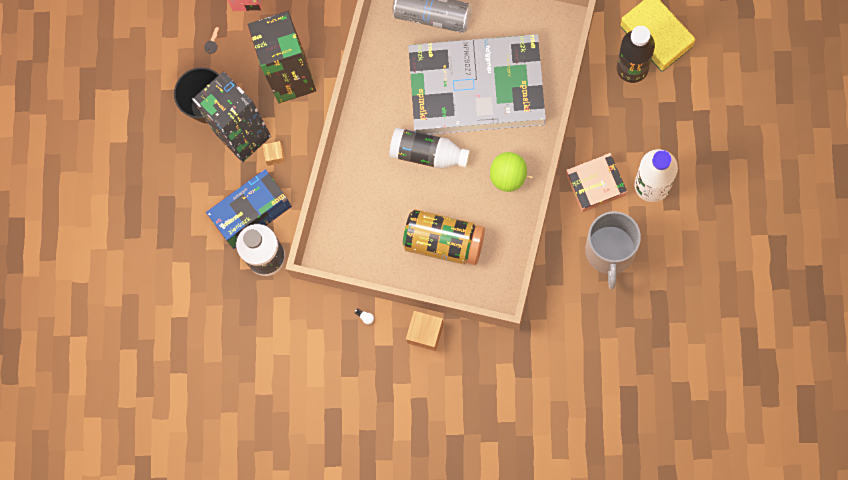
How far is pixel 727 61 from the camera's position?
2662 mm

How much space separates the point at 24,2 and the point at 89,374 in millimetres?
692

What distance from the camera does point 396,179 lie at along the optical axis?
8.676 feet

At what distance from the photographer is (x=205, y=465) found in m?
2.558

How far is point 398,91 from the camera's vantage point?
105.47 inches

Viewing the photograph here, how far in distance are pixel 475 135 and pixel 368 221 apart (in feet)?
0.785

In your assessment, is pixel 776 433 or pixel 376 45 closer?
pixel 776 433

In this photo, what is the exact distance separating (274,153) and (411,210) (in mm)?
256

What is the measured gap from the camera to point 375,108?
267.4cm

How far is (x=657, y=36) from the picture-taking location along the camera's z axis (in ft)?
8.650

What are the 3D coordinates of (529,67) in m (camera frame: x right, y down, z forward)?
(0.182, -0.298, 2.639)

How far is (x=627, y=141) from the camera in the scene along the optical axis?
264.1 centimetres

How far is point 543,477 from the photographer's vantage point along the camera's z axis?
252.4 cm

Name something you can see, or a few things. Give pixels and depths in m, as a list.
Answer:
- mug (612,244): 2.598 m
- block (424,331): 2.537 m

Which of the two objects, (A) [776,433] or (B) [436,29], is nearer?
(A) [776,433]

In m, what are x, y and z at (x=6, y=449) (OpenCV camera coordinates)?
(-0.706, 0.354, 2.581)

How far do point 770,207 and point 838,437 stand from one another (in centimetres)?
40.1
